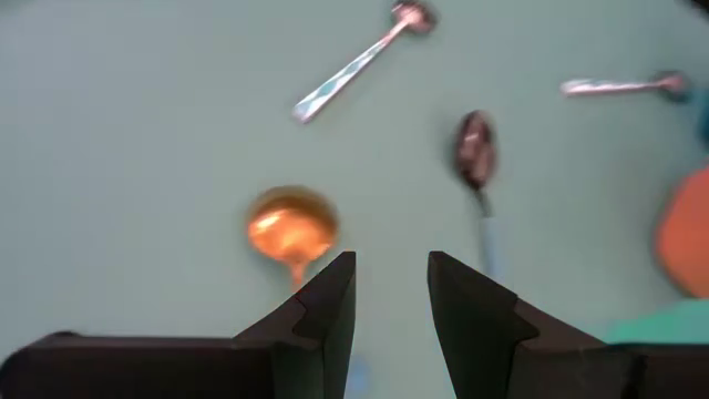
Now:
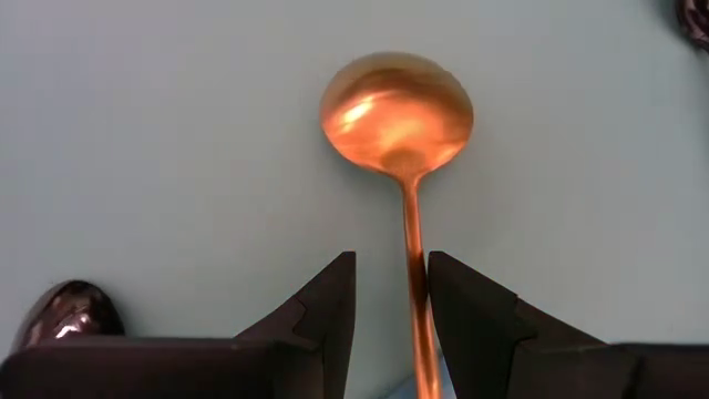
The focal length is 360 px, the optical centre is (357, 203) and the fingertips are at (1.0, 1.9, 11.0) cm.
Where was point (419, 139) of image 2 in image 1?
[304, 240]
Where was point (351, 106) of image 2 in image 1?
[265, 217]
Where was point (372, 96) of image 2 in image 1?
[278, 212]
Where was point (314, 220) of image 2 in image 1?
[236, 295]
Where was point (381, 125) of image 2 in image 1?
[282, 231]
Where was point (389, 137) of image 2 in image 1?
[286, 238]
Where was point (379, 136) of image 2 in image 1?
[281, 237]
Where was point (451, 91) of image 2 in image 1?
[325, 213]
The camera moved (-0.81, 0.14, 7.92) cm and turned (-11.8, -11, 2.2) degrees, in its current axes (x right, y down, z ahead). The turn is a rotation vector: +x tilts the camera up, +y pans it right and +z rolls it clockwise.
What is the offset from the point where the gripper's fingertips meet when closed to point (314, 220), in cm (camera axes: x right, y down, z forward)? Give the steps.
Same point in image 1: (236, 295)
Lens distortion: small
Corrected for the turn = (236, 295) rotated by (11.8, 11, -2.2) degrees = (314, 219)
Shift in y = 219 - 220 = -1 px, too small to triangulate
Estimated depth: about 13.2 cm
Right of the camera = (x - centre x) * depth / focal length = (314 - 357) * 13.2 / 360 = -1.6 cm
Down from the camera = (y - centre y) * depth / focal length = (220 - 203) * 13.2 / 360 = 0.6 cm
From the fingertips = (right, down, depth) - fingertips = (-1.6, 0.6, 13.2) - (1.0, 1.9, 11.0) = (-2.6, -1.3, 2.2) cm
If I closed now, would that point be between the fingertips? no
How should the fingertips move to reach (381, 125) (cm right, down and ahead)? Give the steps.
Same point in image 1: (282, 231)
Lens distortion: small
Corrected for the turn = (282, 231) rotated by (11.8, 11, -2.2) degrees = (352, 158)
Shift in y = 158 - 125 = 33 px
Pixels from centre = 158 - 203 = -45 px
Depth = (focal length * move down - pixels from centre * move ahead) / shift = (360 * 0.14 - (-45) * 7.92) / 33 = (50.4 - (-356.4)) / 33 = 406.8 / 33 = 12.3 cm
Right of the camera = (x - centre x) * depth / focal length = (381 - 357) * 12.3 / 360 = 0.8 cm
Down from the camera = (y - centre y) * depth / focal length = (125 - 203) * 12.3 / 360 = -2.7 cm
From the fingertips = (right, down, depth) - fingertips = (0.8, -2.7, 12.3) - (1.0, 1.9, 11.0) = (-0.2, -4.6, 1.3) cm
If I closed now, would that point be between the fingertips? no
